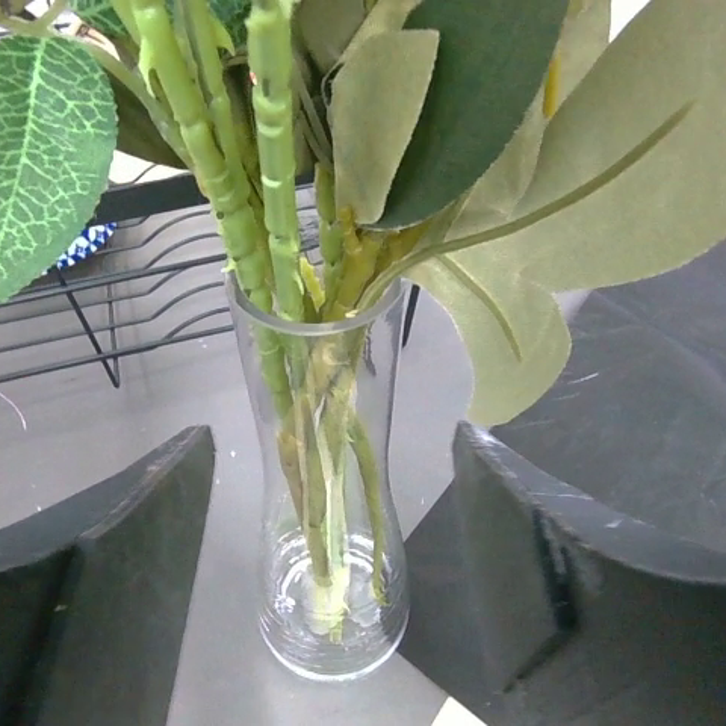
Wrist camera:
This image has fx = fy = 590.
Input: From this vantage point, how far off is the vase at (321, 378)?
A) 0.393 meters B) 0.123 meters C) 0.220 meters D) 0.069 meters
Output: B)
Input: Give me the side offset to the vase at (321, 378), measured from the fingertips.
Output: left 0.002 meters
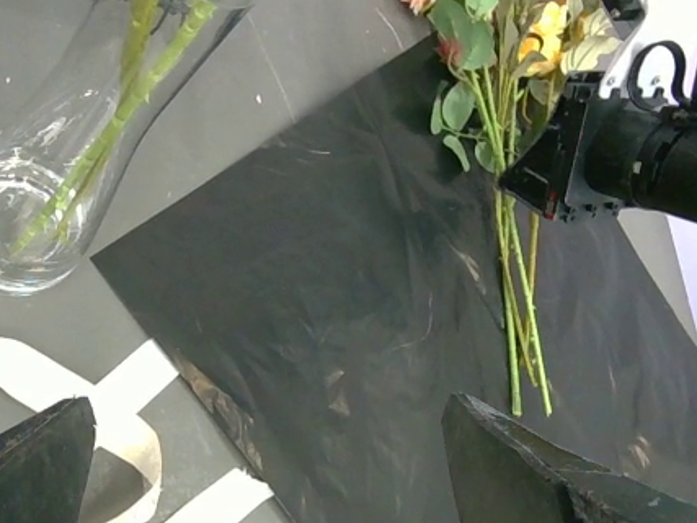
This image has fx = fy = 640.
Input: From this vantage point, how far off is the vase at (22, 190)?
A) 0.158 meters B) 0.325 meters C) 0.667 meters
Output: B)
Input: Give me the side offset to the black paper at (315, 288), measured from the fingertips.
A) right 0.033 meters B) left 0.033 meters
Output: A)
